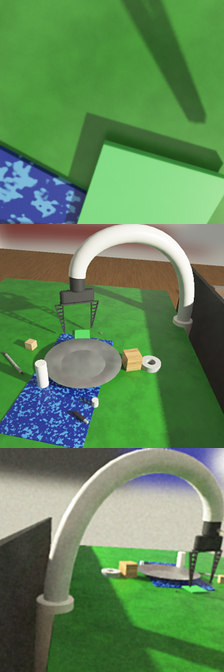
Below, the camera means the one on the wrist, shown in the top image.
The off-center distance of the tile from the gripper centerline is 0.5 inches right.
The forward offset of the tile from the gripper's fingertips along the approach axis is 0.5 inches.
